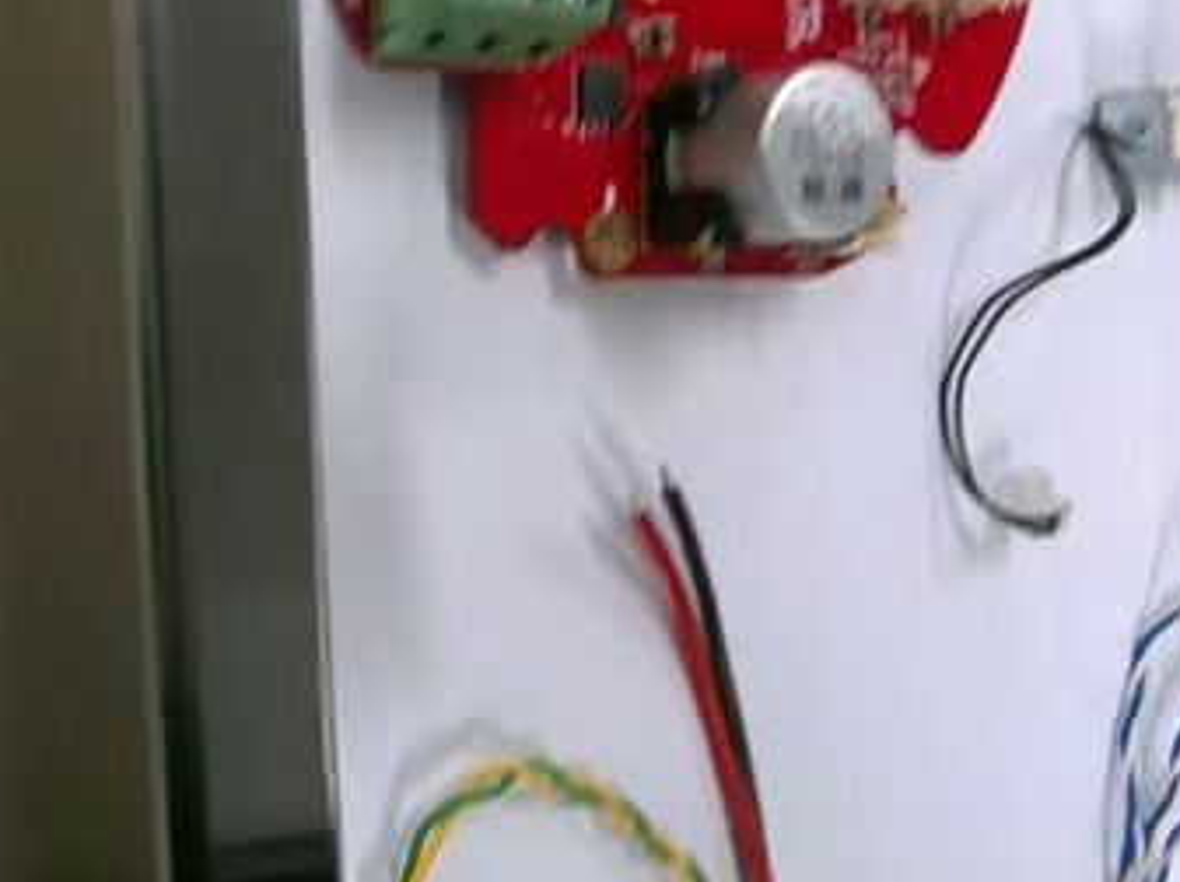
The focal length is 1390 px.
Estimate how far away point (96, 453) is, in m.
0.108
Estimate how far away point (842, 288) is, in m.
0.163
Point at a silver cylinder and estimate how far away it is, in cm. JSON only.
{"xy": [810, 155], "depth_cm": 12.5}
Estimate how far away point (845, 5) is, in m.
0.146
